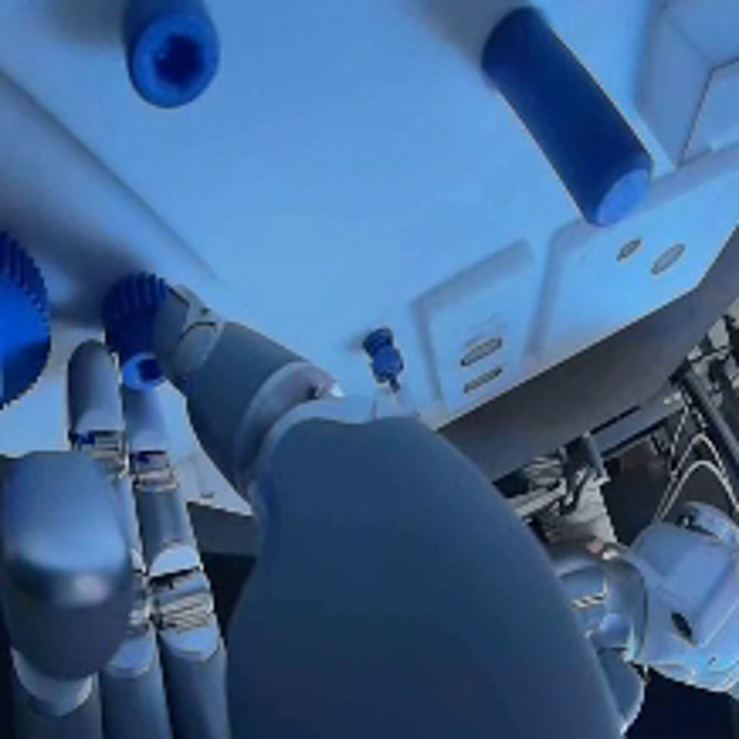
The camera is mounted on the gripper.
Which is at less depth: point (638,327) or point (459,364)?
point (459,364)
What's the distance from my viewpoint to point (510,313)?
approx. 8.5 in
Find the real distance, not the image one, between point (303,252) and point (296,89).
approx. 1.8 in
Identify whichever of point (493,347) and point (479,86) lies farther from the camera.
point (493,347)
Could you estimate how far point (303,252) is from the camera?
approx. 5.0 in
Tell me how far it is between point (459,364) and point (510,313).
approx. 1.4 in
dist point (493,347) to point (479,86)?
approx. 5.7 in
What's the range from the camera to point (296,89)?
approx. 3.3 in
